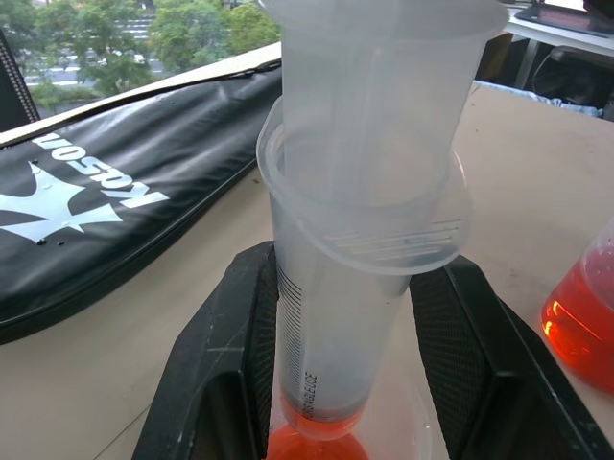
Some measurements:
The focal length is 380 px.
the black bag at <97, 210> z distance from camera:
29 cm
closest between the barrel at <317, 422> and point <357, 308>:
point <357, 308>
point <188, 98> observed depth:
43 cm
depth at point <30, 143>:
35 cm
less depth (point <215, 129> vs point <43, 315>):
point <43, 315>
